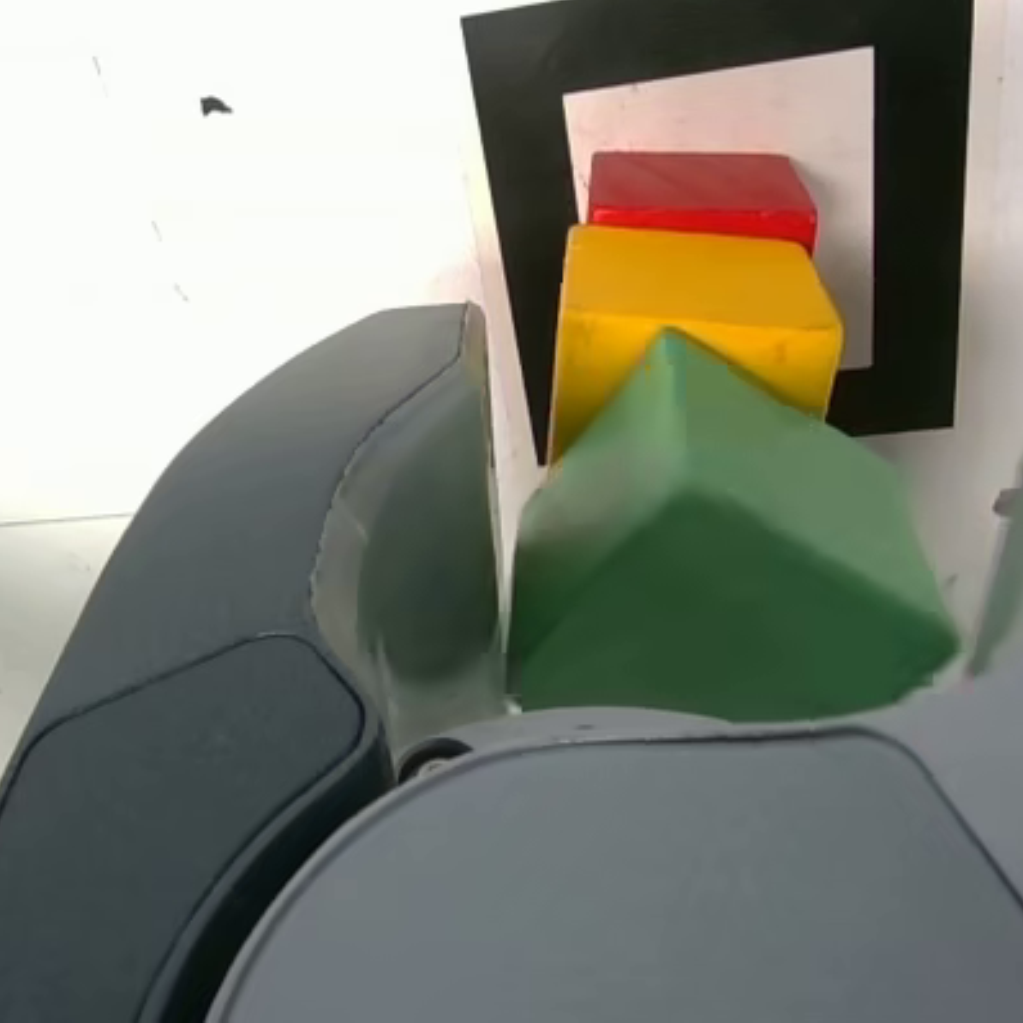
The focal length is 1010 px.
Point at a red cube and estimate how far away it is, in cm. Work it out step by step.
Location: (705, 194)
Edge pixels: (593, 177), (814, 207)
Apparent size = √((814 - 593)² + (207 - 177)²) = 223 px
Physical size ≈ 4.2 cm
Distance = focal length · physical size / apparent size = 1010 · 4.2 / 223 = 19.0 cm
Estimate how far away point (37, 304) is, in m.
0.24
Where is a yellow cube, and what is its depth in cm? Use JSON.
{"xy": [746, 296], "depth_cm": 15.4}
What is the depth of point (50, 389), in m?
0.26
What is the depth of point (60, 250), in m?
0.24
